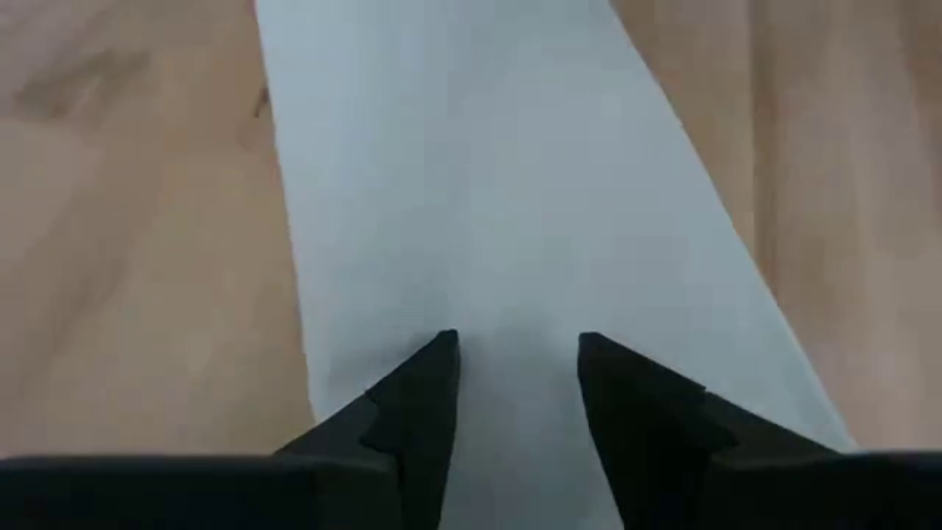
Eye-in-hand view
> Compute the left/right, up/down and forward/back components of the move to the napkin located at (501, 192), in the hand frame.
0.3 cm to the left, 3.1 cm up and 3.1 cm forward
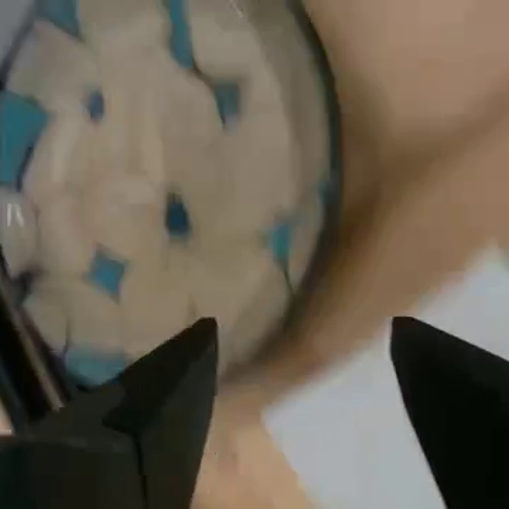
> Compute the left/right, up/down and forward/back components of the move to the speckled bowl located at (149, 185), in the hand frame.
7.1 cm to the left, 1.0 cm up and 14.3 cm forward
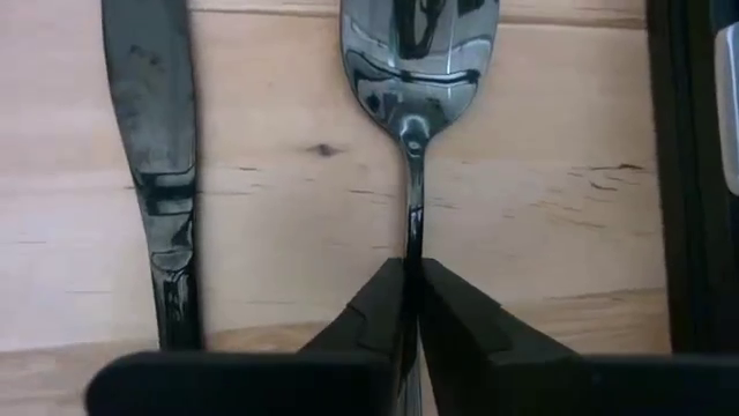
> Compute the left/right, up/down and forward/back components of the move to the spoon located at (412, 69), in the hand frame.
0.0 cm to the right, 5.6 cm up and 1.0 cm forward
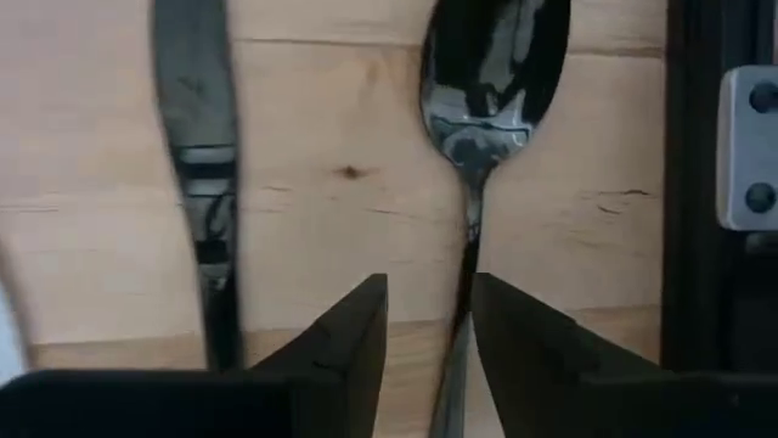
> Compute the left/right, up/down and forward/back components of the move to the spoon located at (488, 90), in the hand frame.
2.0 cm to the right, 5.1 cm up and 3.6 cm forward
